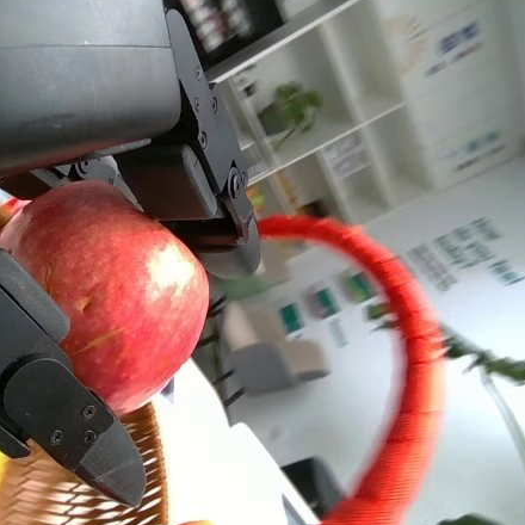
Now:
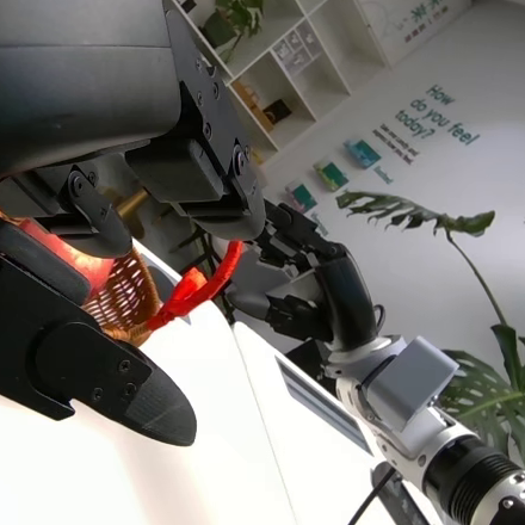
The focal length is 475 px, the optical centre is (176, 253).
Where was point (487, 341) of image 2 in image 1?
[514, 511]
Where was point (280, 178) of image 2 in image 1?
[306, 276]
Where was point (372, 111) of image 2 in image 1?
[413, 230]
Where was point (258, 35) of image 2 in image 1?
[311, 132]
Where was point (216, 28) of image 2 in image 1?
[272, 117]
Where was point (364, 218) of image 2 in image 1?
[391, 337]
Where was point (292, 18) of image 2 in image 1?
[348, 124]
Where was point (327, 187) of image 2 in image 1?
[354, 297]
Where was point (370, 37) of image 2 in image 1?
[422, 158]
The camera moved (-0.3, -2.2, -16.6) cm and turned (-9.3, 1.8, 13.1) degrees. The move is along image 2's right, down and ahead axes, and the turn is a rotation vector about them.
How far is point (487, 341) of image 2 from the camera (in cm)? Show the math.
Same point in image 1: (514, 511)
Lens distortion: small
Without the rotation = (514, 511) rotated by (9.3, -1.8, -13.1) degrees = (511, 342)
Disparity in x = 511 − 487 = 24 px
Pixels from centre = 511 − 176 = 335 px
Depth = (focal length × move right − pixels from centre × move ahead) / disparity = (475 × (-0.3) − 335 × (-16.6)) / 24 = (-142.5 − (-5561)) / 24 = 5418.5 / 24 = 225.8 cm
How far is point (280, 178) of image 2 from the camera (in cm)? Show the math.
Same point in image 1: (306, 276)
Lens distortion: small
Without the rotation = (306, 276) rotated by (9.3, -1.8, -13.1) degrees = (284, 171)
Disparity in y = 171 − 178 = -7 px, too small to triangulate
Depth by eye ≈ 389.6 cm
